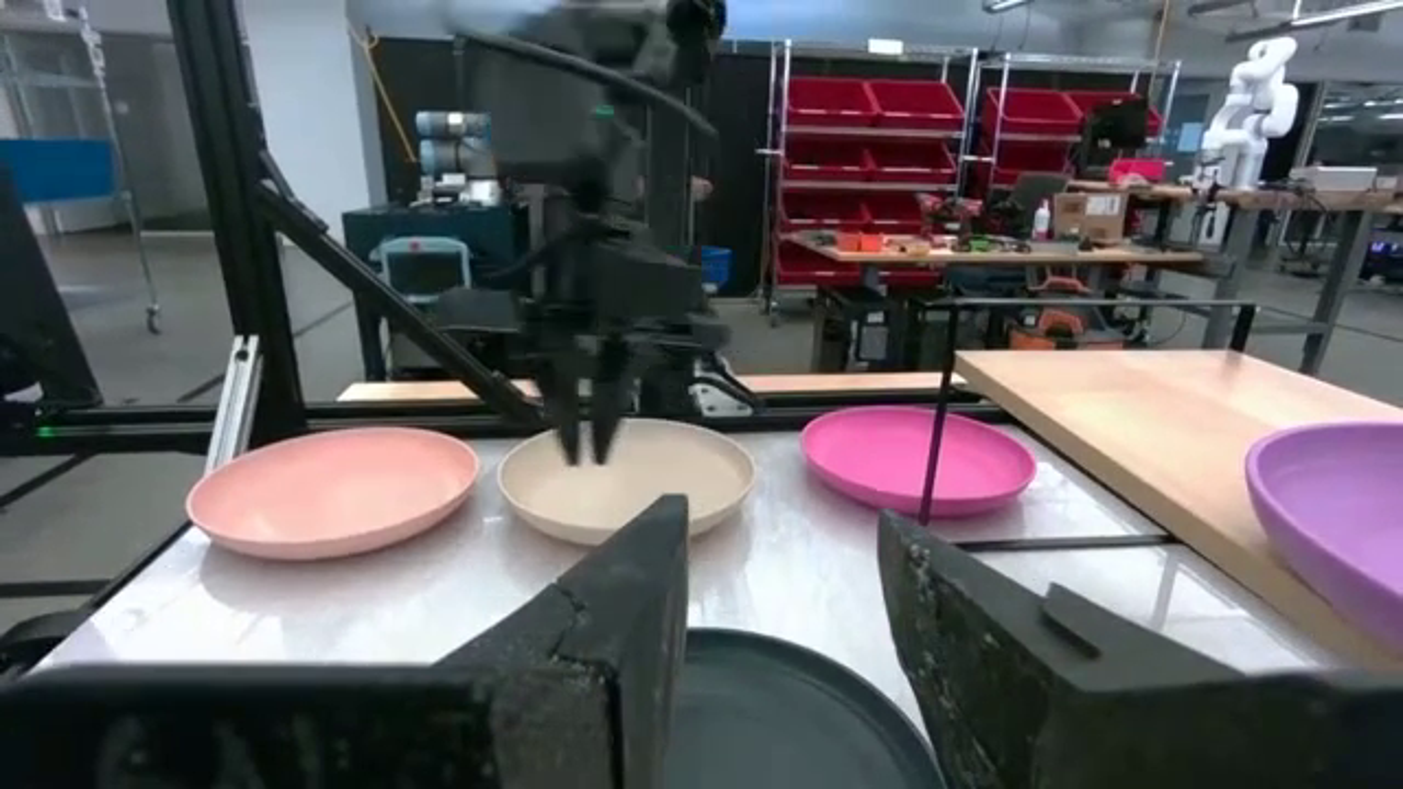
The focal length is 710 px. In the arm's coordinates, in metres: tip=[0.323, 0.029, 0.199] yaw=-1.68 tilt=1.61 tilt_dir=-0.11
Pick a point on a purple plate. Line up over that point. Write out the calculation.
Purple plate: pixel (1322, 467)
Where the gripper would land: below the picture
Gap right in the picture ≈ 0.215 m
Gap up in the picture ≈ 0.135 m
Picture right, in the arm's axes = (cos(yaw), sin(yaw)) = (cos(-1.68), sin(-1.68)) = (-0.109, -0.994)
Picture up, in the arm's axes = (-sin(yaw), cos(yaw)) = (0.994, -0.109)
Move = gap right * picture right + gap up * picture up = 0.215 * (-0.109, -0.994) + 0.135 * (0.994, -0.109) = (0.111, -0.228) m
New position = tip + move = (0.323, 0.029) + (0.111, -0.228) = (0.434, -0.199) m
Distance to move = sqrt(0.111^2 + (-0.228)^2) = 0.254 m
Already lined up (within 0.02 m)? 0.254 >= 0.02, so no
